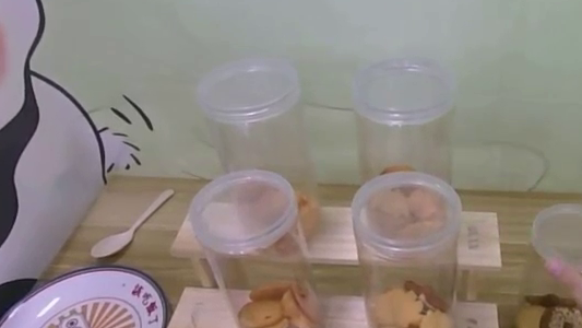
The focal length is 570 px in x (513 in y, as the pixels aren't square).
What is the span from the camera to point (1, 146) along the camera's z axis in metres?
0.666

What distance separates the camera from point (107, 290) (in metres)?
0.724

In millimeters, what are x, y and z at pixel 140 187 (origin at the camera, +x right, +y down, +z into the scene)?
(-223, 38, 894)

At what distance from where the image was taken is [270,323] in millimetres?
496

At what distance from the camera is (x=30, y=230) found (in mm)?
739

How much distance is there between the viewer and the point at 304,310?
0.492m

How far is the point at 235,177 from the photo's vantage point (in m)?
0.419

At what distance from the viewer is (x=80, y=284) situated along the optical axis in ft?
2.413

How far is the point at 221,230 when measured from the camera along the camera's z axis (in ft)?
1.692

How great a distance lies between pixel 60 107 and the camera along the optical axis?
76.2 cm

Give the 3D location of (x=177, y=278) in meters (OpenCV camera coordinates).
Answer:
(-0.132, 0.151, 0.709)

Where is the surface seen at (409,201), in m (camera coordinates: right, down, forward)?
(0.102, 0.035, 0.480)
